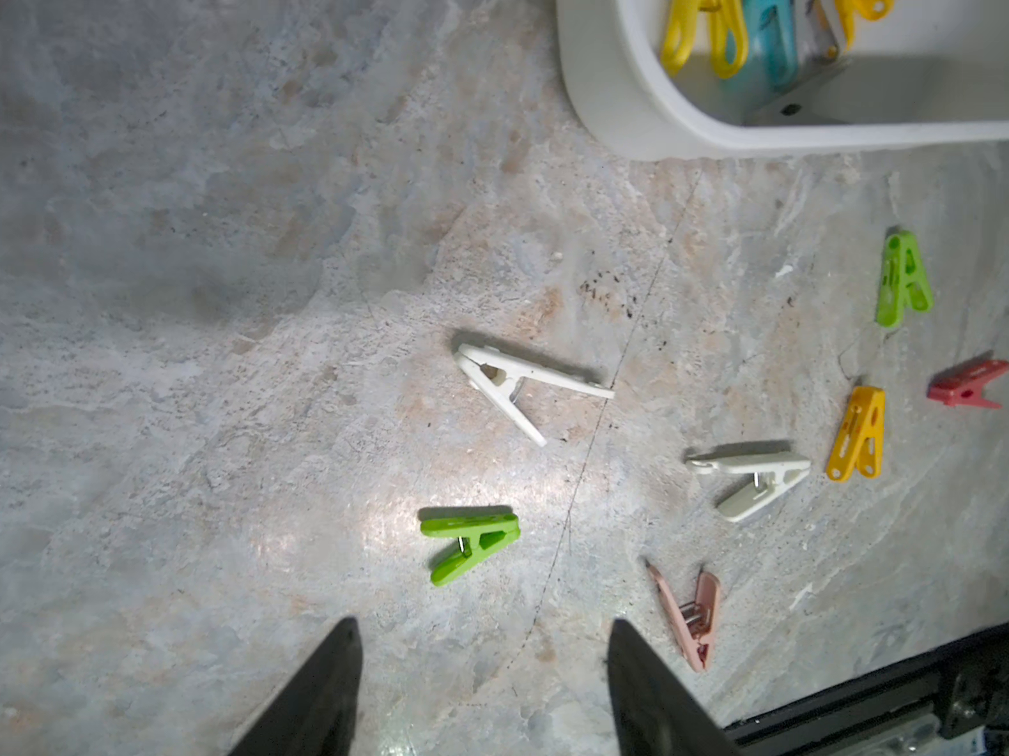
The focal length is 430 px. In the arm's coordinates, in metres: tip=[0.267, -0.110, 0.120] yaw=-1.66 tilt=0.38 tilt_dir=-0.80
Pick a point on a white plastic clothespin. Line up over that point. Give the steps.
White plastic clothespin: pixel (512, 368)
Going straight down, the gripper lands at: (424, 460)
Error right in the picture ~ 0.039 m
Error up in the picture ~ 0.041 m
Picture right, in the arm's axes = (cos(yaw), sin(yaw)) = (cos(-1.66), sin(-1.66)) = (-0.089, -0.996)
Picture up, in the arm's axes = (-sin(yaw), cos(yaw)) = (0.996, -0.089)
Move = error right * picture right + error up * picture up = 0.039 * (-0.089, -0.996) + 0.041 * (0.996, -0.089) = (0.037, -0.042) m
New position = tip + move = (0.267, -0.110) + (0.037, -0.042) = (0.304, -0.152) m
Length of the move = sqrt(0.037**2 + (-0.042)**2) = 0.056 m
Lined up before moving (within 0.02 m)? 0.056 >= 0.02, so no
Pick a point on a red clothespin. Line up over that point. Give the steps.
Red clothespin: pixel (959, 389)
Going straight down, the gripper lands at: (424, 460)
Error right in the picture ~ 0.338 m
Error up in the picture ~ 0.016 m
Picture right, in the arm's axes = (cos(yaw), sin(yaw)) = (cos(-1.66), sin(-1.66)) = (-0.089, -0.996)
Picture up, in the arm's axes = (-sin(yaw), cos(yaw)) = (0.996, -0.089)
Move = error right * picture right + error up * picture up = 0.338 * (-0.089, -0.996) + 0.016 * (0.996, -0.089) = (-0.014, -0.338) m
New position = tip + move = (0.267, -0.110) + (-0.014, -0.338) = (0.253, -0.448) m
Length of the move = sqrt((-0.014)**2 + (-0.338)**2) = 0.338 m
Lined up before moving (within 0.02 m)? 0.338 >= 0.02, so no
